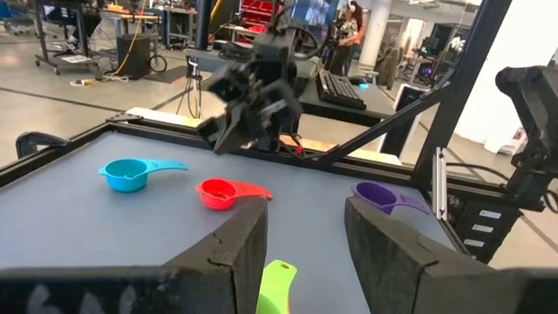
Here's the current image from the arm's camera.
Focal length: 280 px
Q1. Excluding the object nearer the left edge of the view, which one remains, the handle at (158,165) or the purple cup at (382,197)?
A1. the purple cup

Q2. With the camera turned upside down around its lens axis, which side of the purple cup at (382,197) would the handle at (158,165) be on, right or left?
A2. right

